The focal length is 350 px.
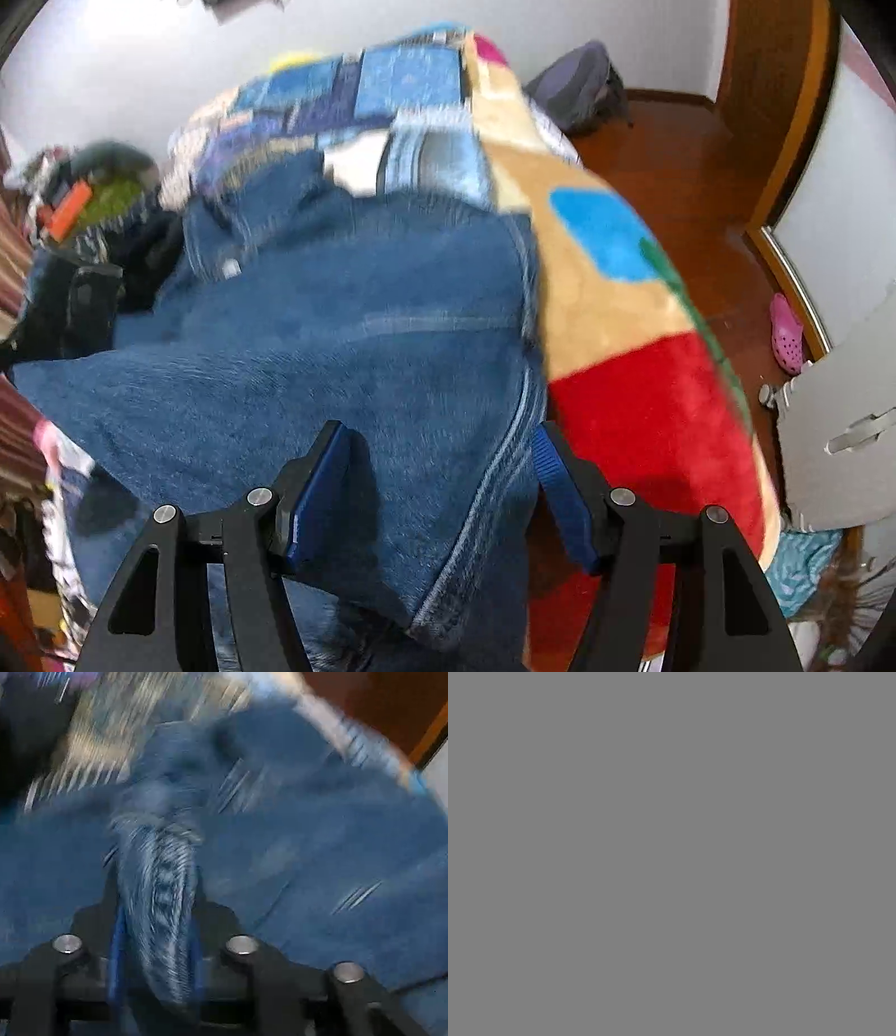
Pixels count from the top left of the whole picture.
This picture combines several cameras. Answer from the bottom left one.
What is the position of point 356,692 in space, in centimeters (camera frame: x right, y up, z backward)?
(81.5, 88.3, -177.6)

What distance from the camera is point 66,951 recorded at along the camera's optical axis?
0.242 feet

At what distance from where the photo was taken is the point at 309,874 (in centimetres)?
24.5

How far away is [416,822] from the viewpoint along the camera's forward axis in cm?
32.5

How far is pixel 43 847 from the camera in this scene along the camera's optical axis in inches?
9.05

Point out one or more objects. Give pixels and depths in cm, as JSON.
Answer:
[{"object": "blue denim jacket", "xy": [324, 834], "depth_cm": 27.3}]

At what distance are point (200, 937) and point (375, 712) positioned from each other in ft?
6.683

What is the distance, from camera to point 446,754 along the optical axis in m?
1.144

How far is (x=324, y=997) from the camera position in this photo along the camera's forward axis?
7.5cm

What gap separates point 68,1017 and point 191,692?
341mm

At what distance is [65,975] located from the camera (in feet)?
0.232

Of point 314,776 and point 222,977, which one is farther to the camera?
point 314,776

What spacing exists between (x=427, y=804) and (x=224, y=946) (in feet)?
1.263

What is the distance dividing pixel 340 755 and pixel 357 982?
0.949 feet

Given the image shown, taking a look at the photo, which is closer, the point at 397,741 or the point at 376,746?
the point at 376,746

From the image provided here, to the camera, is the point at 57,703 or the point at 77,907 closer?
the point at 77,907

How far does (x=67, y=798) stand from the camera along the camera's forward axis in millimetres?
260

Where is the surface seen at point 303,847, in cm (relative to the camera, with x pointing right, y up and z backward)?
(6.1, 0.3, -26.1)
